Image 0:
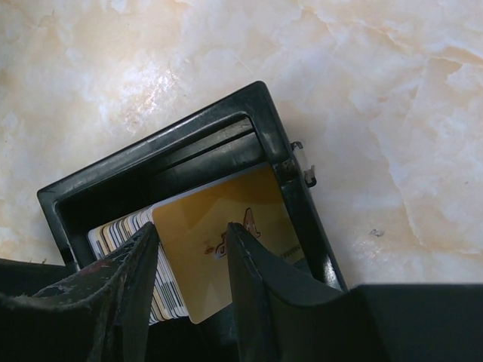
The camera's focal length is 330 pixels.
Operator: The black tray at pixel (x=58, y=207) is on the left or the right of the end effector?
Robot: left
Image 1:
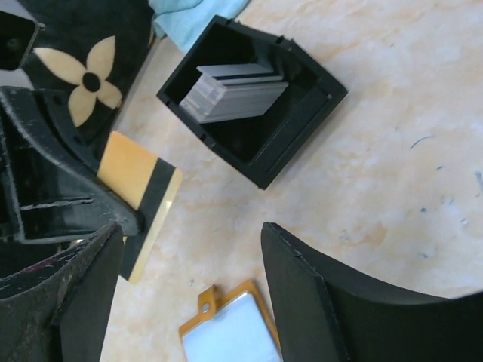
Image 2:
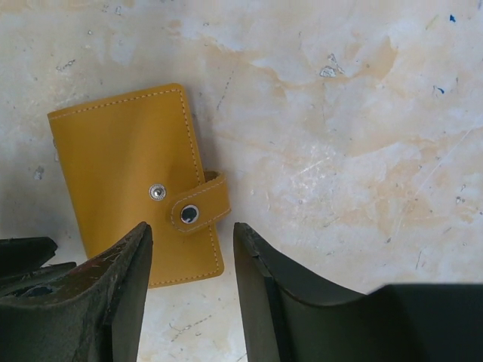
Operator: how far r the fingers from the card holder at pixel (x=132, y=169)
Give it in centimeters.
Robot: 4.9 centimetres
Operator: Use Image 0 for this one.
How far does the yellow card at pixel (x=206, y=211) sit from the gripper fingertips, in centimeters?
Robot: 1.1 centimetres
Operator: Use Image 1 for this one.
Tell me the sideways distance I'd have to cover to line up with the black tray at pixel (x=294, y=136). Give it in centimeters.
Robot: right: 9.0 centimetres
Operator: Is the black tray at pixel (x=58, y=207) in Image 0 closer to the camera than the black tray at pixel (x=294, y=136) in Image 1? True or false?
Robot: true
